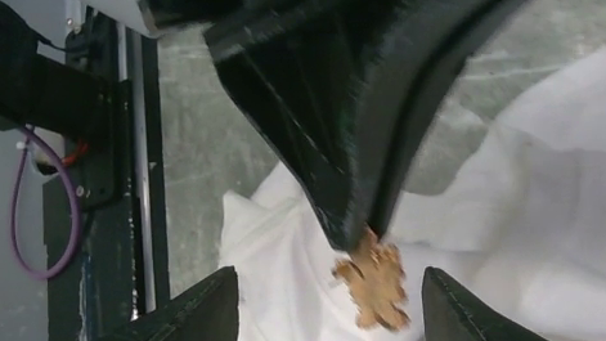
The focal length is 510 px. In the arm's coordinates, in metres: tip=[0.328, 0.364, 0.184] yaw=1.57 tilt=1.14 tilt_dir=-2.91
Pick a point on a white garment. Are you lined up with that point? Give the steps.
White garment: pixel (592, 221)
Spot straight below the gripper: (375, 285)
Error right in the image: about 0.068 m
Error up in the image: about 0.029 m
Image right, in the arm's axes = (cos(yaw), sin(yaw)) = (cos(1.57), sin(1.57)) = (0.001, 1.000)
Image up, in the arm's axes = (-sin(yaw), cos(yaw)) = (-1.000, 0.001)
Move = error right * image right + error up * image up = 0.068 * (0.001, 1.000) + 0.029 * (-1.000, 0.001) = (-0.029, 0.068) m
Goal = tip + move = (0.328, 0.364) + (-0.029, 0.068) = (0.299, 0.432) m
Distance to move = sqrt((-0.029)^2 + 0.068^2) = 0.074 m
Lined up (within 0.02 m)? 0.074 >= 0.02, so no
